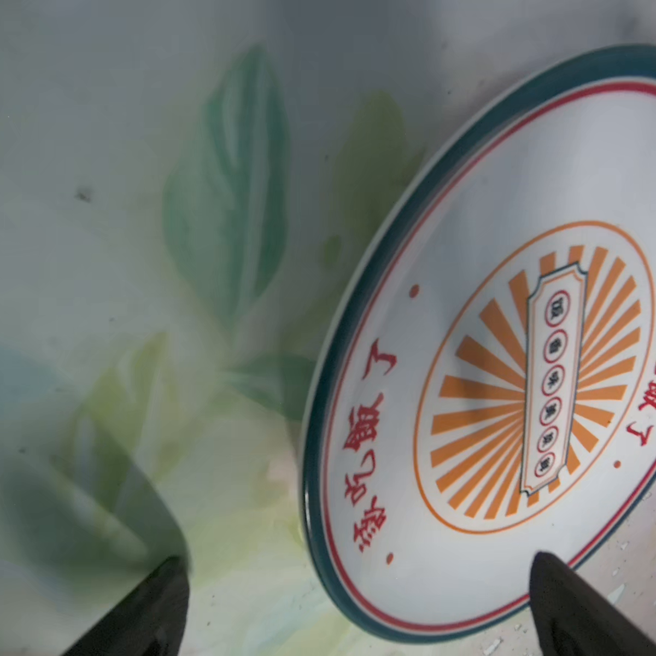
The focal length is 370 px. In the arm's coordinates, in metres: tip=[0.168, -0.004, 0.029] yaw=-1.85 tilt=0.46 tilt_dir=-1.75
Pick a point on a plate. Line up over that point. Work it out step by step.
Plate: at (555, 258)
Going straight down, the gripper lands at: (339, 543)
Gap right in the image ~ 0.075 m
Gap up in the image ~ 0.066 m
Image right, in the arm's axes = (cos(yaw), sin(yaw)) = (cos(-1.85), sin(-1.85)) = (-0.276, -0.961)
Image up, in the arm's axes = (-sin(yaw), cos(yaw)) = (0.961, -0.276)
Move = gap right * image right + gap up * image up = 0.075 * (-0.276, -0.961) + 0.066 * (0.961, -0.276) = (0.043, -0.090) m
Target = tip + move = (0.168, -0.004) + (0.043, -0.090) = (0.211, -0.094) m
Length of the move = sqrt(0.043**2 + (-0.090)**2) = 0.100 m
Lined up already (within 0.02 m)? 0.100 >= 0.02, so no
